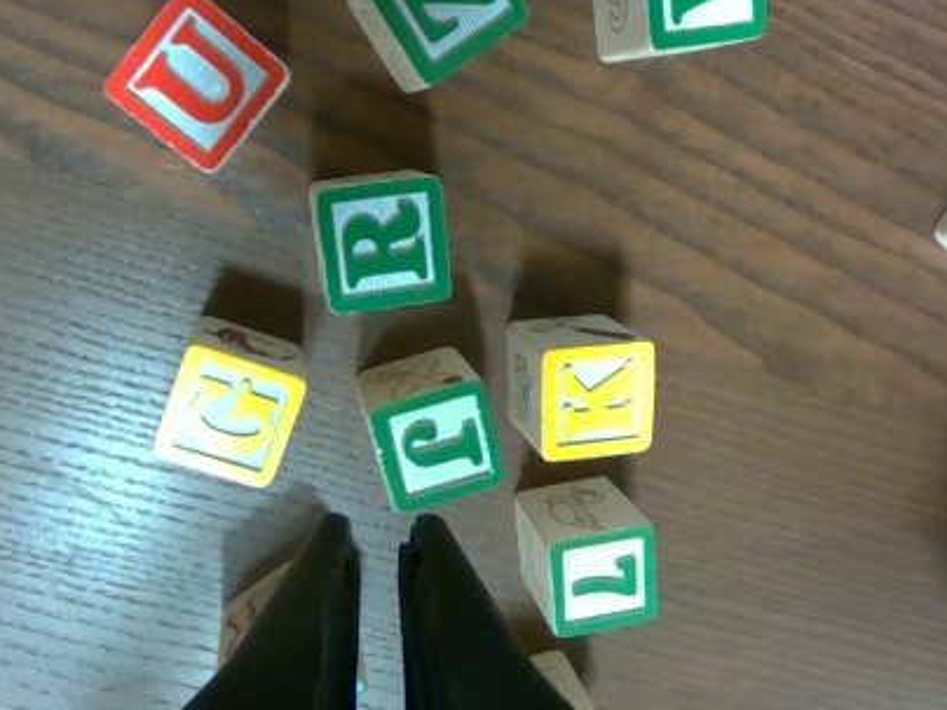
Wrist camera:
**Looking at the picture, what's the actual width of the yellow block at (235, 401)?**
2.9cm

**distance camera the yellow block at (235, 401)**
18.2cm

